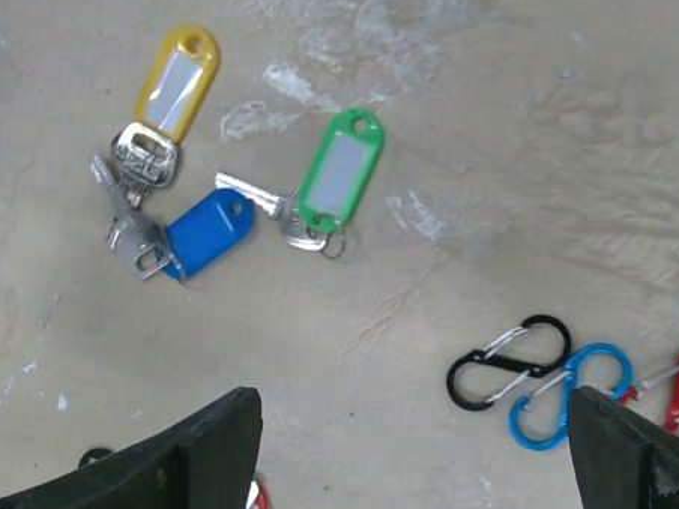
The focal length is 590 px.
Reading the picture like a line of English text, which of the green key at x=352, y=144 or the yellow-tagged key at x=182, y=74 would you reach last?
the green key
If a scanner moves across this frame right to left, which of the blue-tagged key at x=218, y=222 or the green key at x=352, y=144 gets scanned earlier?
the green key
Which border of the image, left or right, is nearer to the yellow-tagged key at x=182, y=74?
left
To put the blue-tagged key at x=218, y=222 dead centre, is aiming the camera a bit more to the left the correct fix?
yes
